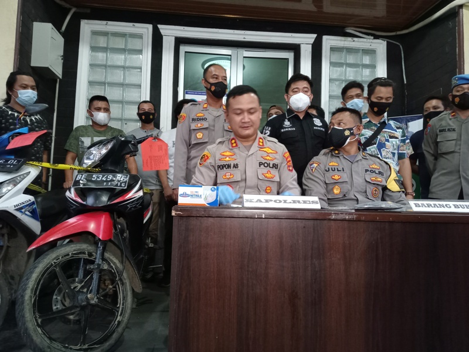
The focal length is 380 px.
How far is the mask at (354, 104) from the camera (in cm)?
285.0
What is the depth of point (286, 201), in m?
1.475
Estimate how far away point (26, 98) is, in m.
2.515
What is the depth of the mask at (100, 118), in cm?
300.0
